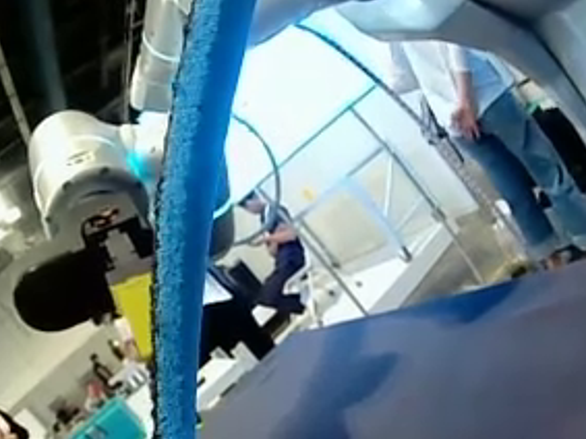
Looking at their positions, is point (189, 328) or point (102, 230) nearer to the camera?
point (189, 328)

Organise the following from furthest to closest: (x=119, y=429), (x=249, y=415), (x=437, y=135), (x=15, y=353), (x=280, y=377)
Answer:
(x=15, y=353), (x=437, y=135), (x=119, y=429), (x=280, y=377), (x=249, y=415)

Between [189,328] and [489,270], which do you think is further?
[489,270]

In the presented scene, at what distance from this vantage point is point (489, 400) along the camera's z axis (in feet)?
1.027

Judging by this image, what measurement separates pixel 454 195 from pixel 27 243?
22.476ft

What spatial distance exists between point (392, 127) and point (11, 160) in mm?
6412

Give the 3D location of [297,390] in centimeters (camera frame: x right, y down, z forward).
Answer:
(1.3, 26.6, 65.5)

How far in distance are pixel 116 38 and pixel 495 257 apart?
628.1cm

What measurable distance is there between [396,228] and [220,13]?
11.717ft

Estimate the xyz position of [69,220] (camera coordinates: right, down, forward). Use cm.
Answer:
(-17.6, -0.5, 31.8)

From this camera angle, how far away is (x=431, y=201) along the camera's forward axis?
2589 mm

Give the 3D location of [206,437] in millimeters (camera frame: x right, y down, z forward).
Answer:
(-152, 404, 729)

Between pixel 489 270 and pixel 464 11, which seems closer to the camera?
pixel 464 11

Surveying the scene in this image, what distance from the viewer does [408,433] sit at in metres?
0.350

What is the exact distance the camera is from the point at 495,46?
1.908ft

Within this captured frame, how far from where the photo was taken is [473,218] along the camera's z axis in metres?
3.427

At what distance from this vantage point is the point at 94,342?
609.4cm

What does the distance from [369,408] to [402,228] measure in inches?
127.04

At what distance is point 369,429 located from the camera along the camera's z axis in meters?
0.403

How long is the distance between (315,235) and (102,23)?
4.639 meters

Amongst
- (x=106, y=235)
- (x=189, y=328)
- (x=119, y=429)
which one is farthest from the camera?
(x=119, y=429)

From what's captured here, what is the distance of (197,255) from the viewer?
0.210 ft

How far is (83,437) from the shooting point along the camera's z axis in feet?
3.940
